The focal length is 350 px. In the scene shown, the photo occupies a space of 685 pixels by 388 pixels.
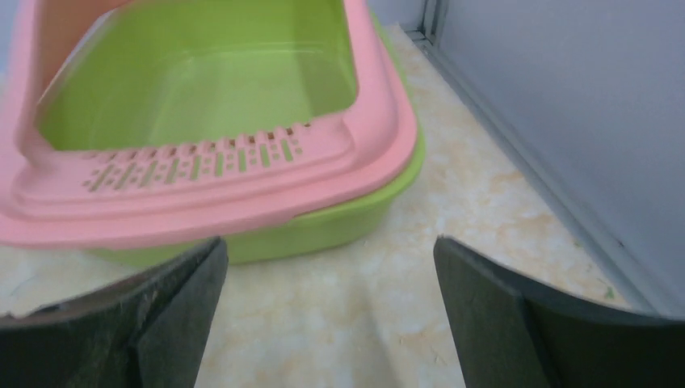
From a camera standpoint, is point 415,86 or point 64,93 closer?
point 64,93

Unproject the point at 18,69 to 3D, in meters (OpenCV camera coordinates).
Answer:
(-0.212, -0.083, 0.226)

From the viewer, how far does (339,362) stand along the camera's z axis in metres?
0.220

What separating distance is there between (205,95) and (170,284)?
0.356 meters

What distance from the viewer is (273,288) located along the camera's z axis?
0.253 metres

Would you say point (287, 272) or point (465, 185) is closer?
point (287, 272)

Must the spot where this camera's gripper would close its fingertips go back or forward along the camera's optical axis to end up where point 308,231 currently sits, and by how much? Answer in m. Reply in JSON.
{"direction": "forward", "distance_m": 0.079}

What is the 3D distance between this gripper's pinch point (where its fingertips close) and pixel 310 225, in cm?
6.7

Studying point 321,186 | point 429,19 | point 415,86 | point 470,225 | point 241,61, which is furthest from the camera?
point 429,19

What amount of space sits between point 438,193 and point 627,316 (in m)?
0.253

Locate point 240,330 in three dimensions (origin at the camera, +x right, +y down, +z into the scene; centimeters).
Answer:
(-6.9, 9.0, 23.3)

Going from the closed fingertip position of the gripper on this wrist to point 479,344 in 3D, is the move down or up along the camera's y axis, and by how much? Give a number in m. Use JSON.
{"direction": "down", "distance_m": 0.024}

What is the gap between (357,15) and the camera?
10.01 inches

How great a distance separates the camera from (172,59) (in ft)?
1.420

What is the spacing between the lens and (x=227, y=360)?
0.723ft

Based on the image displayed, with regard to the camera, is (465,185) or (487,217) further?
(465,185)

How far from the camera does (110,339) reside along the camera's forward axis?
0.072 meters

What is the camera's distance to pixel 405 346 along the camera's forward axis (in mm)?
227

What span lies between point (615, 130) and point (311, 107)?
0.963 ft

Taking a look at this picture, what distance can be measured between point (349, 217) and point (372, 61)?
0.106 meters

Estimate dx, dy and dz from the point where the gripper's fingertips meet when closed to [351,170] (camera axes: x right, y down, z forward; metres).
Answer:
(0.009, -0.035, 0.047)

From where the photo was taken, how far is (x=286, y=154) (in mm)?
199

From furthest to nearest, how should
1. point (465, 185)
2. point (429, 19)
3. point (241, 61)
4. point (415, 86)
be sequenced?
point (429, 19)
point (241, 61)
point (415, 86)
point (465, 185)

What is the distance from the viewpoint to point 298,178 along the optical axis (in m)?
0.189

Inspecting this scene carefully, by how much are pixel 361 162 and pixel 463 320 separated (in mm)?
105

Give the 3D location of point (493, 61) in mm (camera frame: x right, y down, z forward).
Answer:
(193, -172, 443)

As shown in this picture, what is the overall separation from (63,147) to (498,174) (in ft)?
1.157
